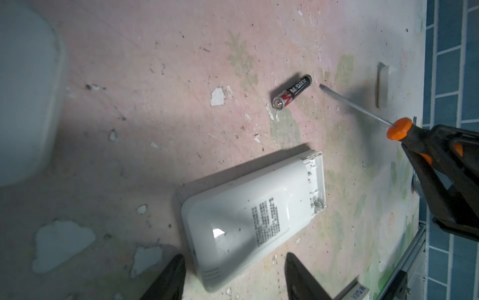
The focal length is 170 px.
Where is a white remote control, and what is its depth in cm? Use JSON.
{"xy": [246, 207], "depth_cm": 10.1}
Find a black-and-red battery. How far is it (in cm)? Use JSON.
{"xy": [291, 90], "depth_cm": 12.8}
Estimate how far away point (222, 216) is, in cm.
9.3
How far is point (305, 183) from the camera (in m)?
0.131
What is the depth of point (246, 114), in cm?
11.8
